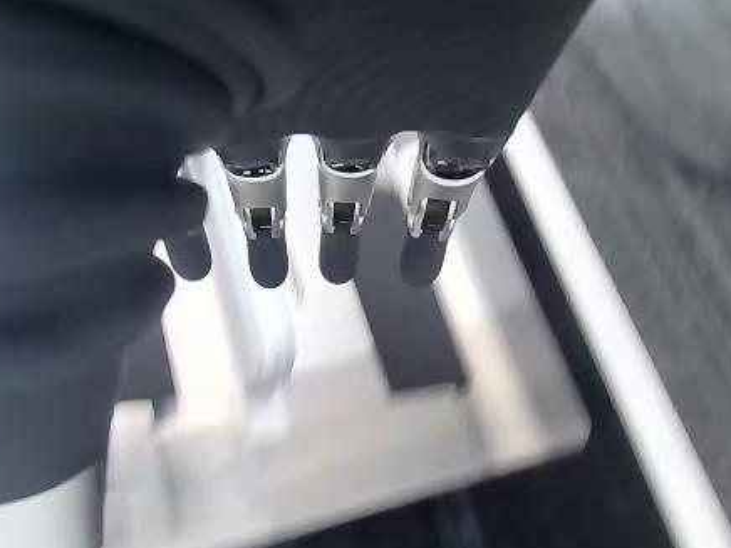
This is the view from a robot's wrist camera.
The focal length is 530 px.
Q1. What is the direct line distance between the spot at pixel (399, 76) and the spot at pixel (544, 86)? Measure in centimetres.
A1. 60.6 cm

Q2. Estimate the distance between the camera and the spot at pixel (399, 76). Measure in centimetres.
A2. 8.1 cm

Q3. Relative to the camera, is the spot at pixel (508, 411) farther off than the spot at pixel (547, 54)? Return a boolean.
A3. true

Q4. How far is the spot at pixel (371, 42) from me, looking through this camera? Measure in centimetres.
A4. 7.4 cm

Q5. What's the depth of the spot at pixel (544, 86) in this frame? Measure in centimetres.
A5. 63.3 cm

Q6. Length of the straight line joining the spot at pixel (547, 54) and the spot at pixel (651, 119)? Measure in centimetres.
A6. 54.3 cm

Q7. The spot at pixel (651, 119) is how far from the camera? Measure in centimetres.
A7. 56.4 cm

